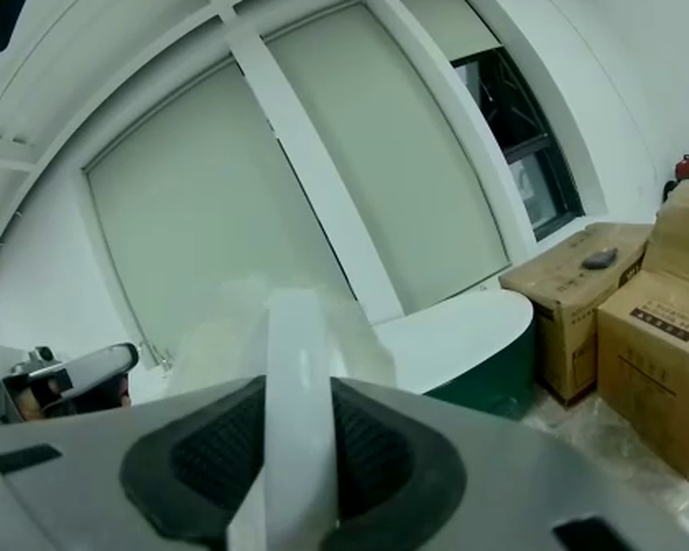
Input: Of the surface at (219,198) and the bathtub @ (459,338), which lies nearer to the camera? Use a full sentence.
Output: Between the surface at (219,198) and the bathtub @ (459,338), the one that comes first in depth is the bathtub @ (459,338).
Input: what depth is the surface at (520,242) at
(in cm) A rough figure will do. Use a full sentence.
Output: The range from the camera to the surface at (520,242) is 129 cm.
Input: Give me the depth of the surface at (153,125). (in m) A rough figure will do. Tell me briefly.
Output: The surface at (153,125) is at a depth of 1.18 m.
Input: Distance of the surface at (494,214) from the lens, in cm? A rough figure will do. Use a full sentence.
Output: The distance from the camera to the surface at (494,214) is 140 cm.
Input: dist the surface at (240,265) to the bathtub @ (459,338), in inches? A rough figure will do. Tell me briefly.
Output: Straight-line distance, the surface at (240,265) to the bathtub @ (459,338): 46 in.
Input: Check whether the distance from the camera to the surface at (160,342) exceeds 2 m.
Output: no
